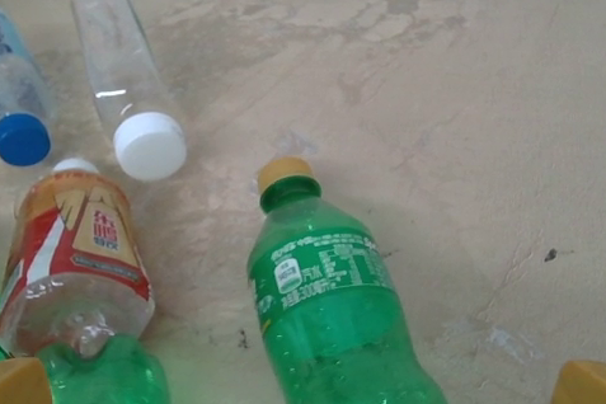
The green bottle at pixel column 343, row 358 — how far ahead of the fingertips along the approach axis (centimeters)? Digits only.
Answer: 7.0
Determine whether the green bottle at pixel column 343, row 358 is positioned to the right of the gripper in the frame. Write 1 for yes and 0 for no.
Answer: 1
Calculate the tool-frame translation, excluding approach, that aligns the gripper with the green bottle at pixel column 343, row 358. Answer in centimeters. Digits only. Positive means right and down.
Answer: 1.6, 6.2
